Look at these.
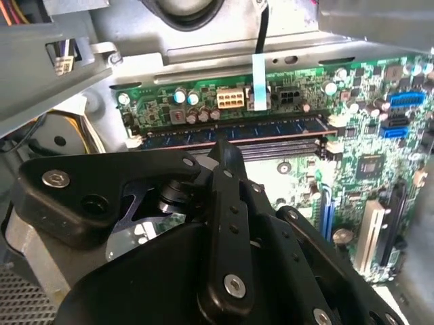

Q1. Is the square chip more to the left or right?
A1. Right.

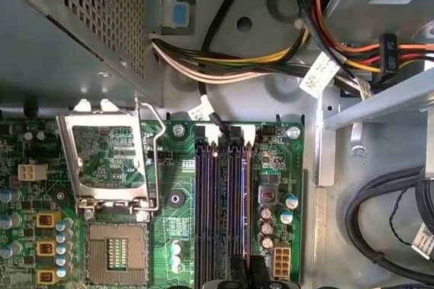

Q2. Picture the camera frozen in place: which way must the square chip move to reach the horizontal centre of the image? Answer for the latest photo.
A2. Right.

